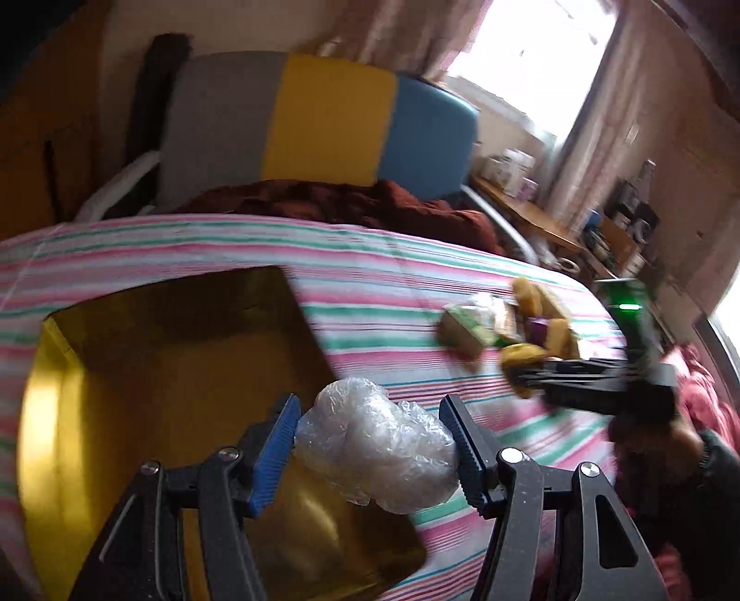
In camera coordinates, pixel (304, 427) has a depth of 10.6cm.
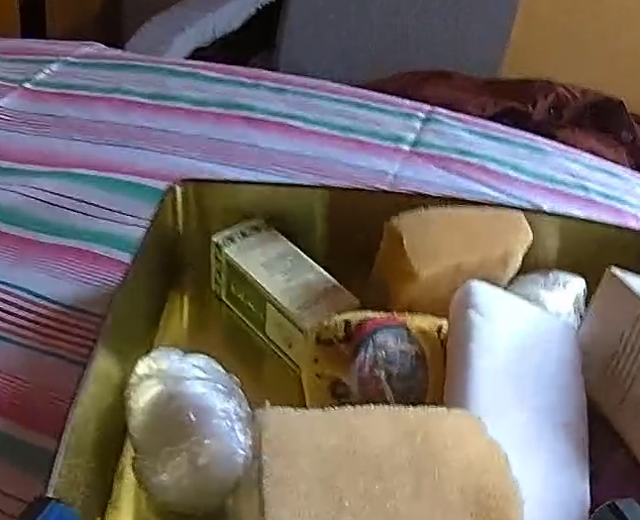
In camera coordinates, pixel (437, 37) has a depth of 93.4cm.
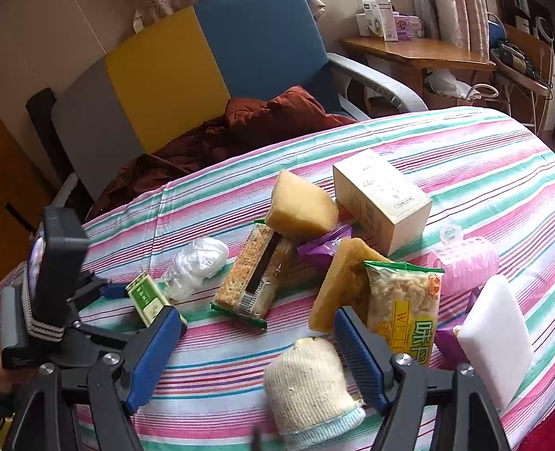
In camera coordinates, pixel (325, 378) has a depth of 13.2cm.
